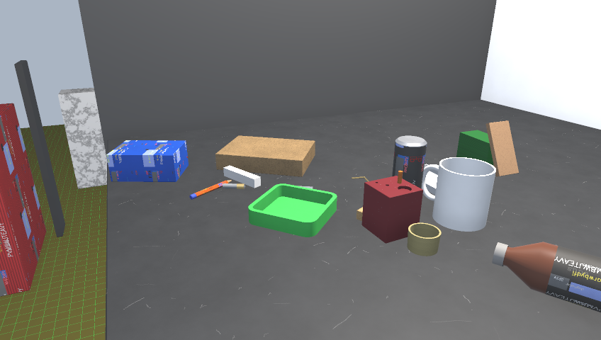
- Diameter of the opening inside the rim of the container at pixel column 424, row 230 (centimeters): 4.3
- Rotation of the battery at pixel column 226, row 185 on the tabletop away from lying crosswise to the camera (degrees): 4
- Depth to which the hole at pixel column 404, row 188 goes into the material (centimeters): 0.5
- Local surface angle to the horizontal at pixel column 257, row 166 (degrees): 90
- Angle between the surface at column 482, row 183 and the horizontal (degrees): 90
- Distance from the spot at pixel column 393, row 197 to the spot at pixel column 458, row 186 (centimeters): 12.0
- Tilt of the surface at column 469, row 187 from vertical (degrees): 0
